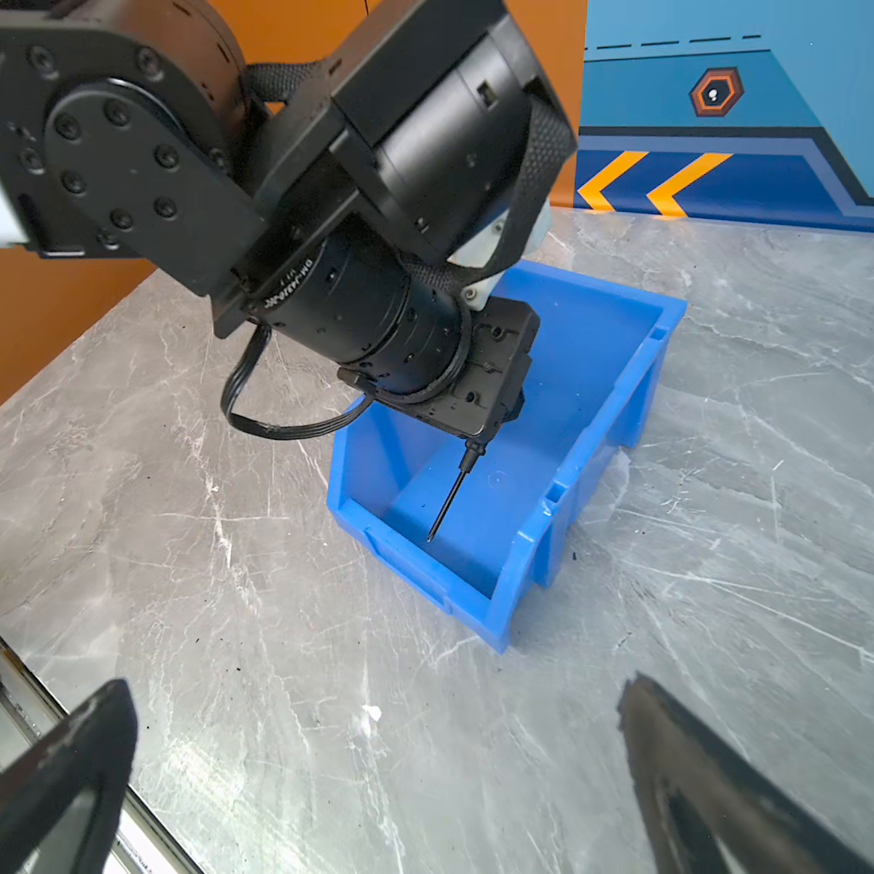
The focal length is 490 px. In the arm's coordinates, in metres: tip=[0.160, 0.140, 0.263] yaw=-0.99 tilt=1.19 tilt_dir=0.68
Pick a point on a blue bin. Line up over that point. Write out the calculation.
Blue bin: at (605, 325)
Where the gripper would land: (479, 814)
Offset right in the picture ~ 0.142 m
Offset up in the picture ~ 0.271 m
Picture right, in the arm's axes = (cos(yaw), sin(yaw)) = (cos(-0.99), sin(-0.99)) = (0.549, -0.836)
Picture up, in the arm's axes = (-sin(yaw), cos(yaw)) = (0.836, 0.549)
Move = offset right * picture right + offset up * picture up = 0.142 * (0.549, -0.836) + 0.271 * (0.836, 0.549) = (0.305, 0.030) m
New position = tip + move = (0.160, 0.140) + (0.305, 0.030) = (0.465, 0.170) m
Length of the move = sqrt(0.305**2 + 0.030**2) = 0.306 m
Lined up before moving (within 0.02 m)? 0.306 >= 0.02, so no
